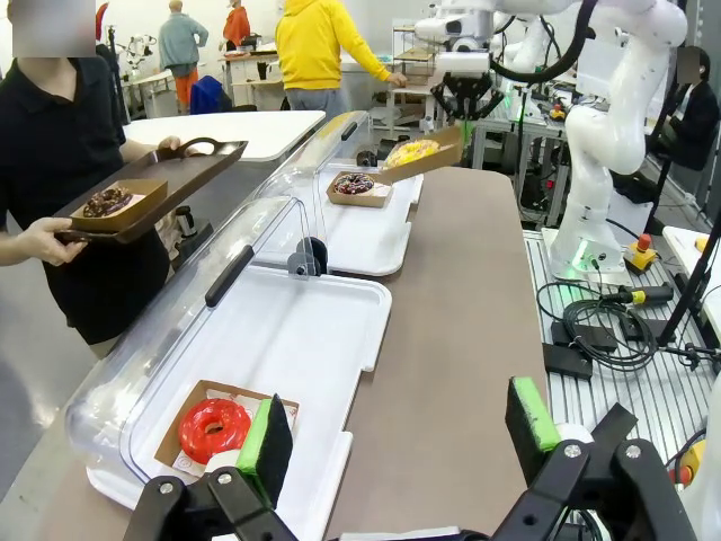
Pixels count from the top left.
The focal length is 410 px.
Q: Give me the range from the camera to pixel column 516, row 95. (Unit: cm)
A: 249.4
Q: Which one is farther, camera-wise: pixel column 119, row 237 or pixel column 118, row 315?
A: pixel column 118, row 315
Q: Pixel column 435, row 381 is how far from the camera (cm)?
A: 53.6
Q: Which lies at the greater depth: pixel column 67, row 170 or pixel column 658, row 351?
A: pixel column 658, row 351
